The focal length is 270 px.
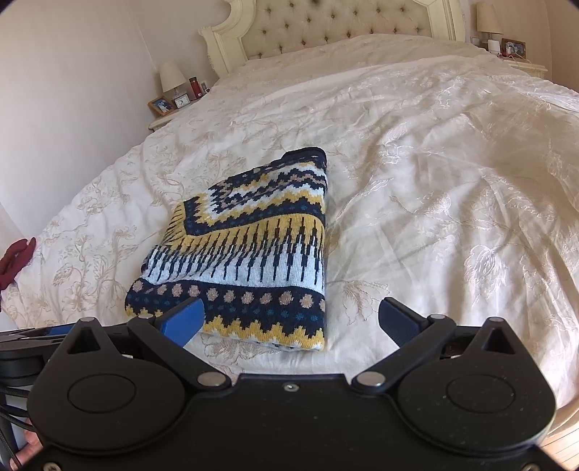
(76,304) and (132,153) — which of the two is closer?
(76,304)

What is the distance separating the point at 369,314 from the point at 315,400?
18.2 centimetres

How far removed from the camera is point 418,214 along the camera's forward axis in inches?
11.00

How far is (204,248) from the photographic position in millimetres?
283

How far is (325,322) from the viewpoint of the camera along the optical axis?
0.743ft

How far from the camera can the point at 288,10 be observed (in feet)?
4.000

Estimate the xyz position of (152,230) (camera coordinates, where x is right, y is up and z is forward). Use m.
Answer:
(-0.237, 0.008, 0.418)

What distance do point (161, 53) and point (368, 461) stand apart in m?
2.188

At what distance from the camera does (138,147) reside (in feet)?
2.686

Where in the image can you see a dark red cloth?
[14, 261]

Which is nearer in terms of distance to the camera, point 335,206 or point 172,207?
point 335,206

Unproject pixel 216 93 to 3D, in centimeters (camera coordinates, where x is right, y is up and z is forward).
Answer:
(-37.3, 70.1, 117.0)

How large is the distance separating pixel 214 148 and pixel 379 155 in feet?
1.242

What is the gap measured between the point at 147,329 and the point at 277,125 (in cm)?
58.5

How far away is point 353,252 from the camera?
0.877 feet

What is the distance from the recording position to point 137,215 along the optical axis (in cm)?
47.5

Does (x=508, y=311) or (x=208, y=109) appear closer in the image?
(x=508, y=311)

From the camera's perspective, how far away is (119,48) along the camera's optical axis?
119.7 cm
